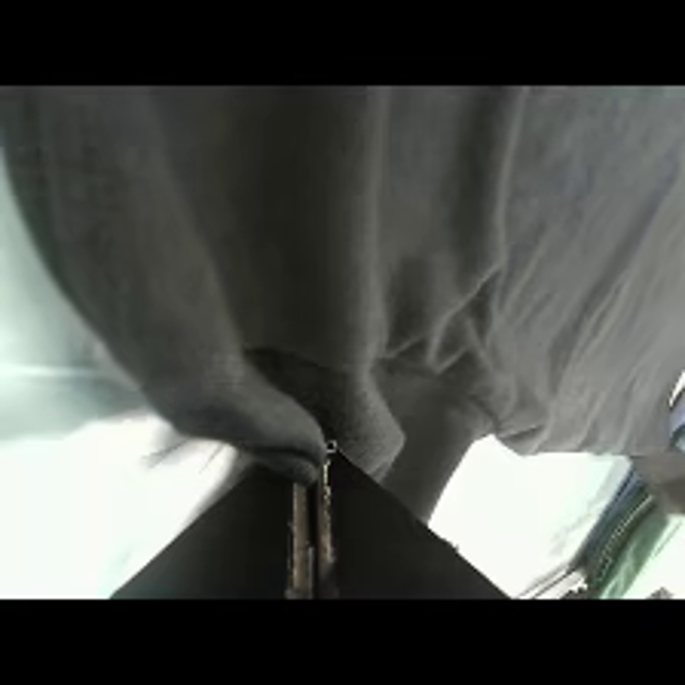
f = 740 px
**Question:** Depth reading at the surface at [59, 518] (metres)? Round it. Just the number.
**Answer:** 0.15

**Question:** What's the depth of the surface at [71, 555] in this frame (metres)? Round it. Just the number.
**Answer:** 0.16

